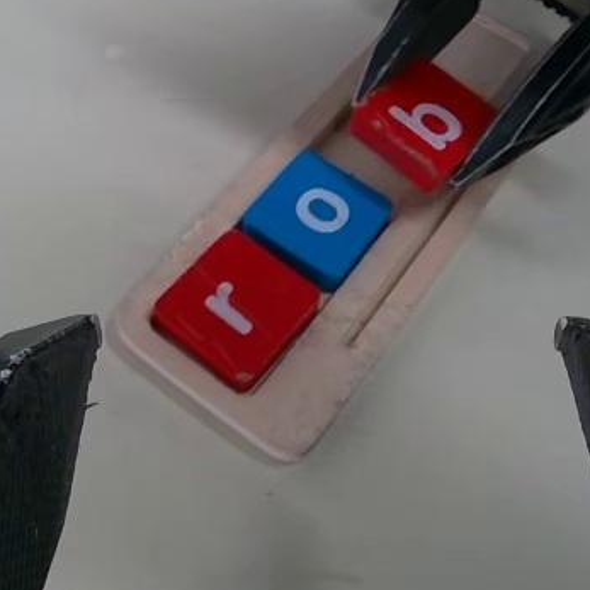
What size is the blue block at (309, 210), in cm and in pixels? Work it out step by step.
Physical size ≈ 3.1 cm
Opposite edges: (272, 183), (365, 251)
Size in the image = √((365 - 272)² + (251 - 183)²) = 115 px
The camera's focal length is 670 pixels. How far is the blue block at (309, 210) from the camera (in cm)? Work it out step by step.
Depth = focal length · physical size / size in the image = 670 · 3.1 / 115 = 18.1 cm
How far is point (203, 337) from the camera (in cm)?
15.8
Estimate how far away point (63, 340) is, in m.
0.088
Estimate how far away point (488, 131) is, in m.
0.170
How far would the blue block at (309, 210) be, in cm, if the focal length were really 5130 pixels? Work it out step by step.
Depth = focal length · physical size / size in the image = 5130 · 3.1 / 115 = 138.3 cm
